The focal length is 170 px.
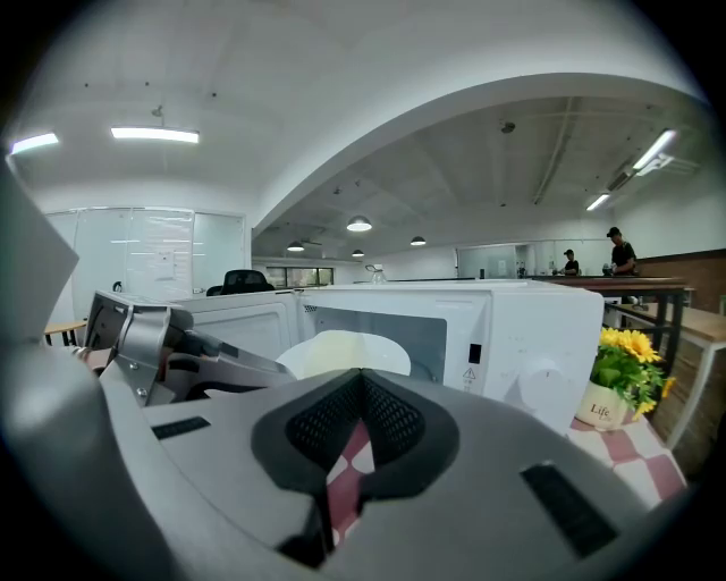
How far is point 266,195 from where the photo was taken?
244.5 centimetres

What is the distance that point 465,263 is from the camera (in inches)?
172.49

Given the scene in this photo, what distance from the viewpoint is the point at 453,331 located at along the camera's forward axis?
0.172 metres

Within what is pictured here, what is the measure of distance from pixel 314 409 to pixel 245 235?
11.869 feet

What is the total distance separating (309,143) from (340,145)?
667 mm

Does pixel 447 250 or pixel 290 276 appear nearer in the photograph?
pixel 447 250

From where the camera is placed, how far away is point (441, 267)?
462.8 centimetres

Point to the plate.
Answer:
(340,352)

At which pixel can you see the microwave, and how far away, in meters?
[499,329], 0.117 meters

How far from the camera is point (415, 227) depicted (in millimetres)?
4629

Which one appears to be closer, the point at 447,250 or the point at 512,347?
the point at 512,347

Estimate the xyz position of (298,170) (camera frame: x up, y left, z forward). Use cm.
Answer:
(139.8, 76.7, 172.2)

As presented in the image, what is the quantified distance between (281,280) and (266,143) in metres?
4.022

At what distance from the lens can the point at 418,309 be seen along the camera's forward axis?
19.8 cm

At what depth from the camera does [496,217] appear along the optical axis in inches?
134.55

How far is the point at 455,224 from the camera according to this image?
4019mm

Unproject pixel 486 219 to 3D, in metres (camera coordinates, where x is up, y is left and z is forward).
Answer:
(1.731, -3.023, 3.571)

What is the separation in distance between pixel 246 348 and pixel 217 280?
3310 millimetres

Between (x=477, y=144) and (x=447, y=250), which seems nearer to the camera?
(x=477, y=144)
